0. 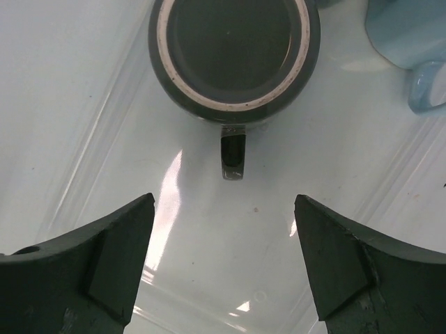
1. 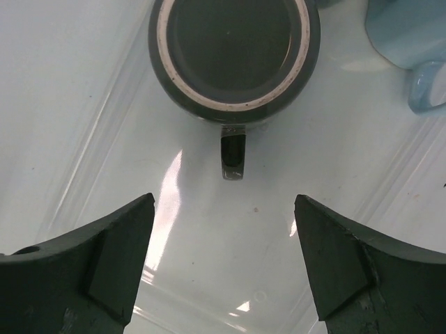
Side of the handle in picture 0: right.
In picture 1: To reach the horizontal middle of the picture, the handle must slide left.
